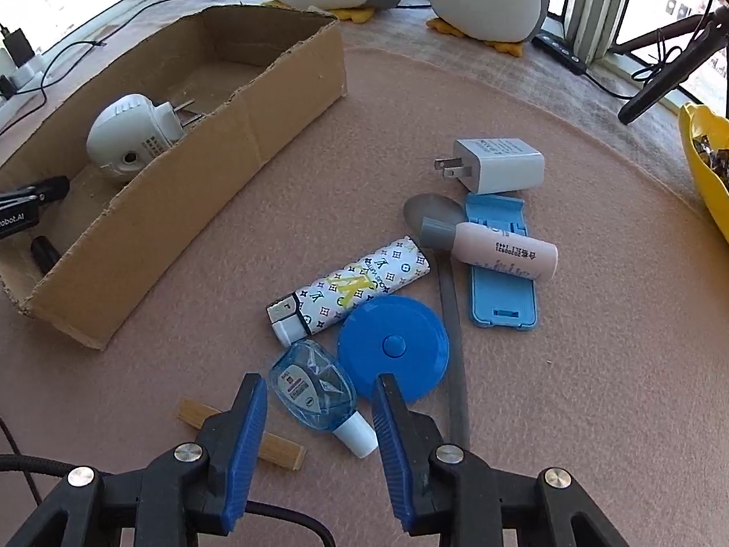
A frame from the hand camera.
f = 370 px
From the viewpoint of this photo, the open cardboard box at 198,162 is 17.1 cm away.
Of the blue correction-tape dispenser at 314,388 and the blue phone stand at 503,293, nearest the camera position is the blue correction-tape dispenser.
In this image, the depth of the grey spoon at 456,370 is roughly 15.8 cm.
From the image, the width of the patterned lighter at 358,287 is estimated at 2.0 cm.
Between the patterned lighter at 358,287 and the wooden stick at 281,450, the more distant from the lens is the patterned lighter.
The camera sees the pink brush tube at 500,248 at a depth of 15.7 cm.
